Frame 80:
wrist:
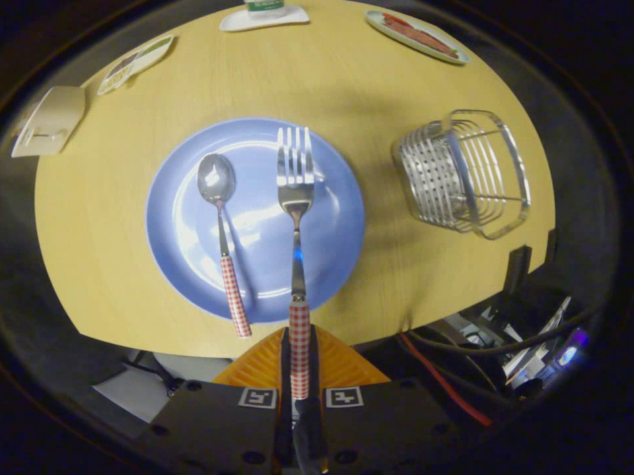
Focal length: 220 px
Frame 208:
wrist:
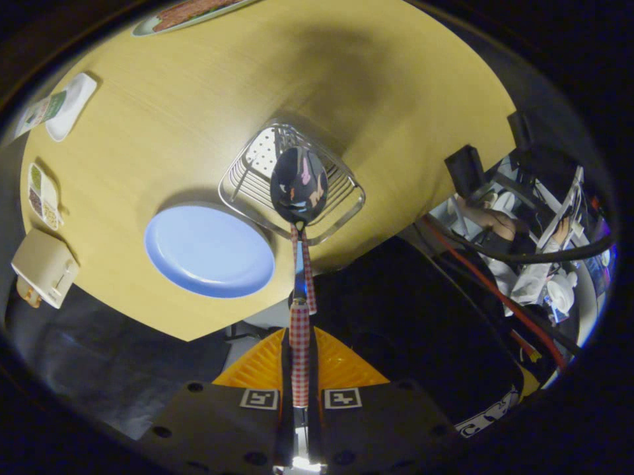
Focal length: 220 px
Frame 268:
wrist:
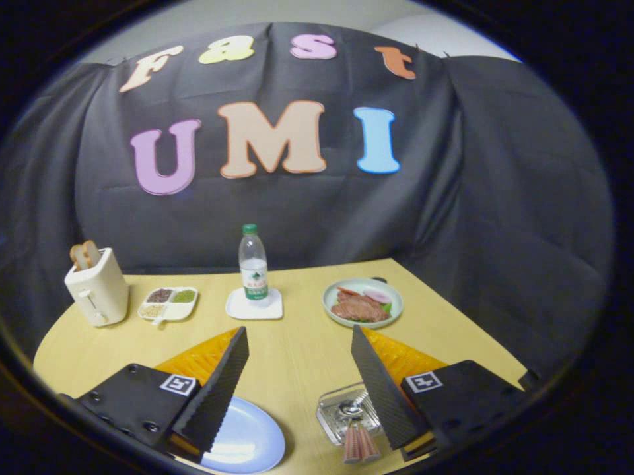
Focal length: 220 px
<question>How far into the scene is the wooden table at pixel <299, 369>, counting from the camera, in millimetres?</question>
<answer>309 millimeters</answer>
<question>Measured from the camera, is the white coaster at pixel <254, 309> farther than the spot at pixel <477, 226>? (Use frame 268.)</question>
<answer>no</answer>
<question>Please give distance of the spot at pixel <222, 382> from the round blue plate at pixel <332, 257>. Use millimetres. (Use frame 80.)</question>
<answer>145 millimeters</answer>
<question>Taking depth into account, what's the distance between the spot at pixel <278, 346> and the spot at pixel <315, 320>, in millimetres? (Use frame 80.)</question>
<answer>109 millimeters</answer>
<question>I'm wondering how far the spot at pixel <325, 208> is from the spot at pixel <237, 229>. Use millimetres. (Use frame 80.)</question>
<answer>82 millimeters</answer>
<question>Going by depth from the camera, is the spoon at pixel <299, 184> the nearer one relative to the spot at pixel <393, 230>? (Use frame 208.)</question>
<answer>yes</answer>
